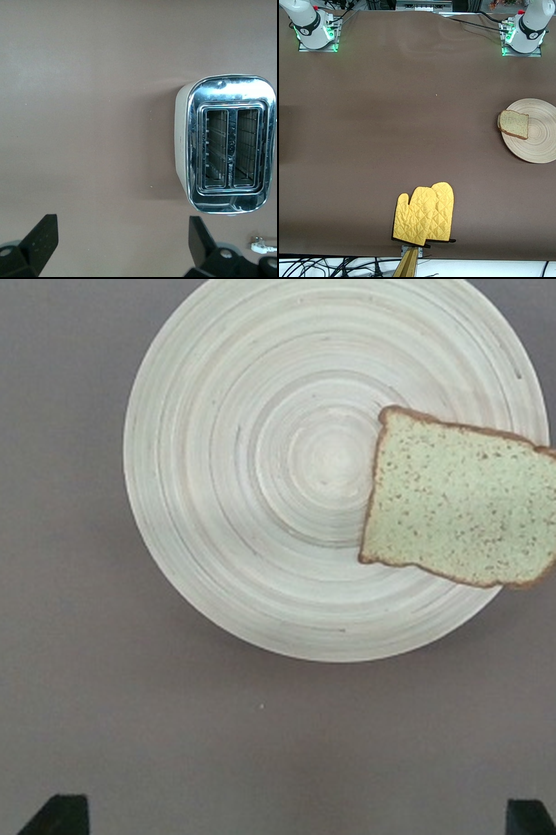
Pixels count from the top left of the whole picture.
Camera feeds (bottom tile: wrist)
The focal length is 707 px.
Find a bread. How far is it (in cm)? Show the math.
Location: (469, 497)
Opposite edges: (452, 580), (485, 428)
Apparent size = sqrt((485 - 452)^2 + (580 - 428)^2) = 156 px
Actual size ≈ 10.9 cm
Depth = focal length * actual size / apparent size = 707 * 10.9 / 156 = 49.4 cm
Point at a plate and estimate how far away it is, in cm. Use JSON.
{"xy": [251, 450], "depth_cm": 51.8}
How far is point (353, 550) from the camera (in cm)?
53.6
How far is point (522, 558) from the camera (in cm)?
48.7
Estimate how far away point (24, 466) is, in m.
0.537
